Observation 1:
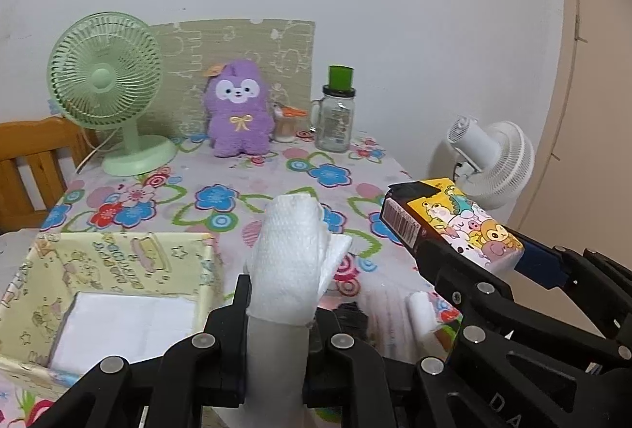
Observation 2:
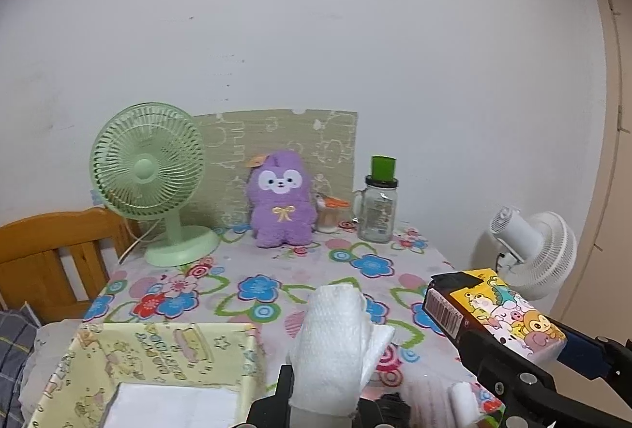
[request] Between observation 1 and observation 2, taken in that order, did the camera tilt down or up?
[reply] up
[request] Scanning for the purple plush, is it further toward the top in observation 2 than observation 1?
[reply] no
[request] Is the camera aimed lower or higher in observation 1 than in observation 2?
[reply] lower
